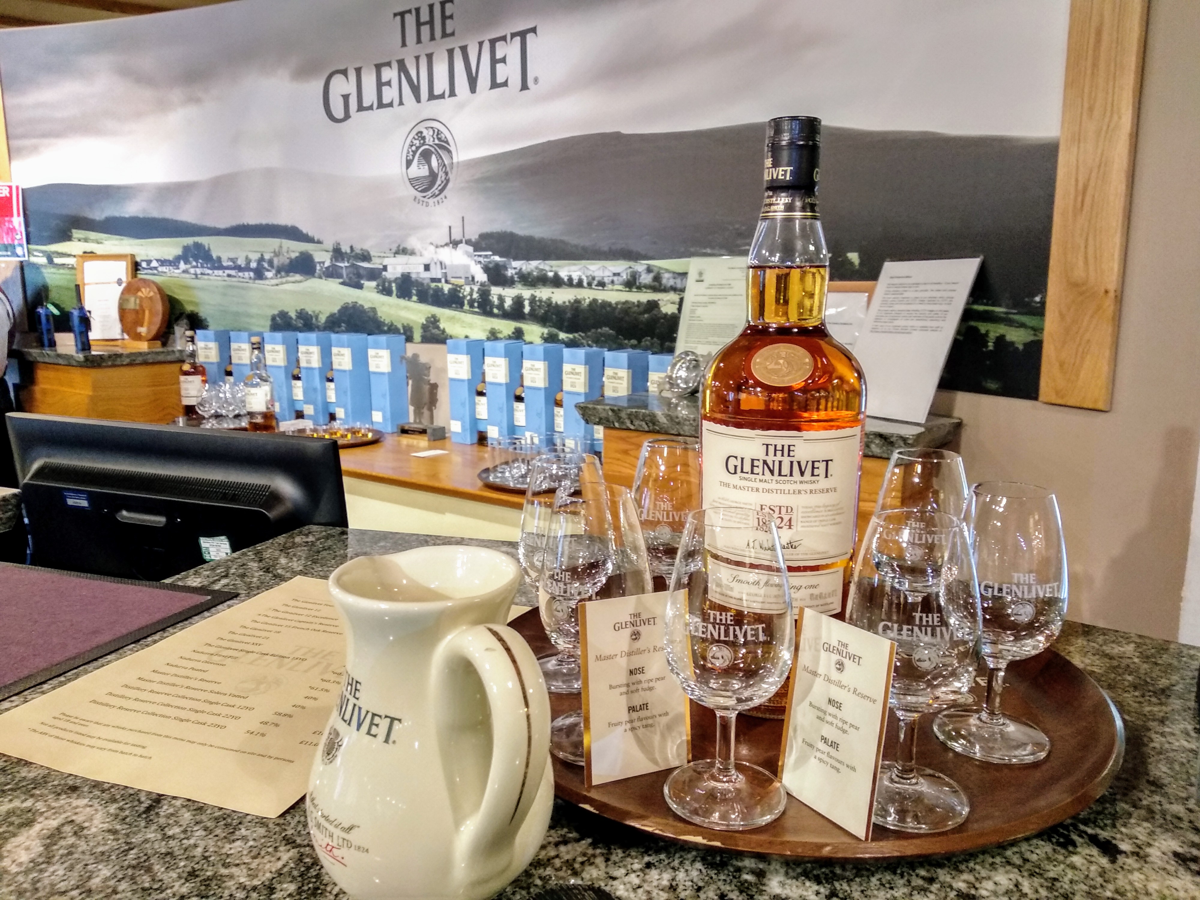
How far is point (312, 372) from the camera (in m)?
3.04
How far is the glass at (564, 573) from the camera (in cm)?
52.5
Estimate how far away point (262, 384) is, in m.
2.77
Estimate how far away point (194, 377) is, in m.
3.09
